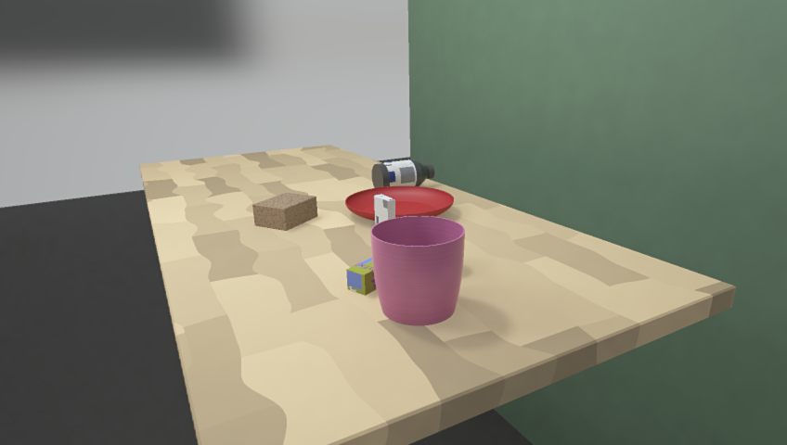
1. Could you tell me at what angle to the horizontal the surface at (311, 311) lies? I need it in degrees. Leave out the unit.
0
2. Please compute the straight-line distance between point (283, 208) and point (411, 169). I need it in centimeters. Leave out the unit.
32.4
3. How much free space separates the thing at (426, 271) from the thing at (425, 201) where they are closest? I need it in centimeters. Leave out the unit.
18.3
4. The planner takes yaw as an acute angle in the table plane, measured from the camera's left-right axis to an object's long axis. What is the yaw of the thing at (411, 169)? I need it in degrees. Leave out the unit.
25
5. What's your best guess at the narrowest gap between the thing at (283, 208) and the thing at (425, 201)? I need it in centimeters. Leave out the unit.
5.0
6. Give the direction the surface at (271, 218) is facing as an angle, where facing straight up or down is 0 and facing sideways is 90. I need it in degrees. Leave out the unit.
90
